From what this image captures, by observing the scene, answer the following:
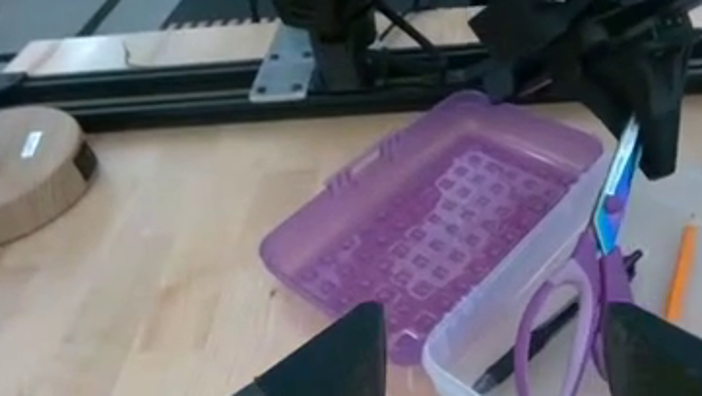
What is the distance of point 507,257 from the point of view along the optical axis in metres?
0.354

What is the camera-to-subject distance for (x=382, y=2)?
0.512 m

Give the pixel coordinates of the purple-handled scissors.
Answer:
[563,334]

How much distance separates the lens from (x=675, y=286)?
0.345 m

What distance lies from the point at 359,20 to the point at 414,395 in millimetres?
304

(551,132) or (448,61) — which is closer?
(551,132)

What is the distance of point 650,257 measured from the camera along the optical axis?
0.369 meters

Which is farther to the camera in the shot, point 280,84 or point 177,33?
point 177,33

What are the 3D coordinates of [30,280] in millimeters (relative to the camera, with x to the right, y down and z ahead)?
(-219, 58, 467)

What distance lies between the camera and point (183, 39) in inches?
27.06

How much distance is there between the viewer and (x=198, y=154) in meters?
0.542

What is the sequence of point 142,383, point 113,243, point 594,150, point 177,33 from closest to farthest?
point 142,383 → point 594,150 → point 113,243 → point 177,33

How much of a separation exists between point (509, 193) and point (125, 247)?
27.6 cm

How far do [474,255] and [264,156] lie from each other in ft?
0.681

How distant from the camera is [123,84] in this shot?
61.4cm

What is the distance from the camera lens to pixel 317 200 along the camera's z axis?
422 millimetres

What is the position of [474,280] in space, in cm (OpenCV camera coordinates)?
(7.7, 5.1, 37.9)

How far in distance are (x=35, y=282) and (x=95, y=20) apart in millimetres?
2759
